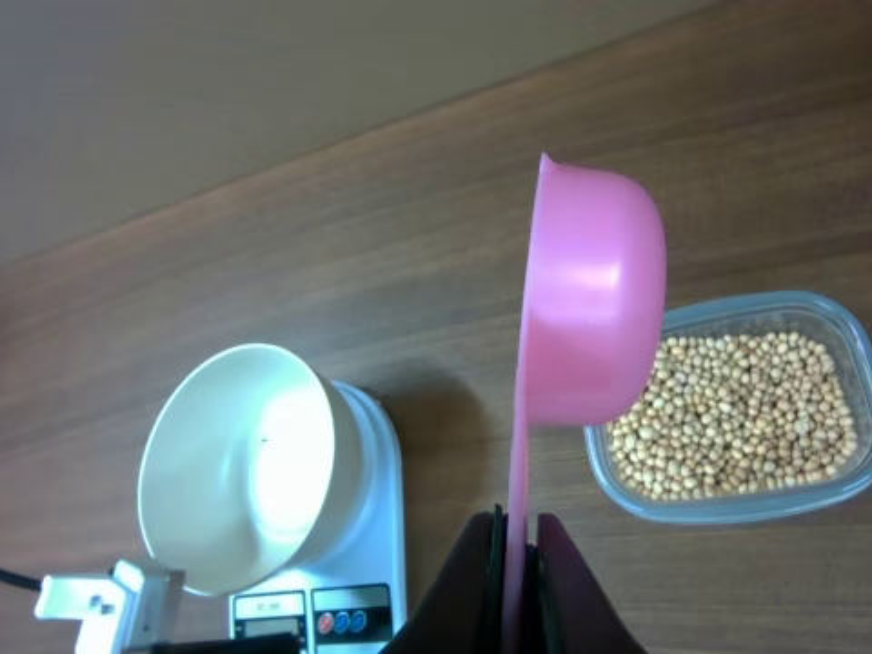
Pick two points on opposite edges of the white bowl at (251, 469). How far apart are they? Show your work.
Real span ≈ 16.9 cm
Edges: (139, 514), (352, 416)
Apparent span = √((352 − 139)² + (514 − 416)²) = 234 px
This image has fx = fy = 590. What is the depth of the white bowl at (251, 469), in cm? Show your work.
Distance from the camera = focal length × real span / apparent span = 590 × 16.9 / 234 = 42.6 cm
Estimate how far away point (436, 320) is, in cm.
49.6
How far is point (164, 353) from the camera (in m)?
0.602
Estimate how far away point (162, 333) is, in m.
0.613
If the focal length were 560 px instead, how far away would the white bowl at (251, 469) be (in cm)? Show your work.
Distance from the camera = focal length × real span / apparent span = 560 × 16.9 / 234 = 40.4 cm
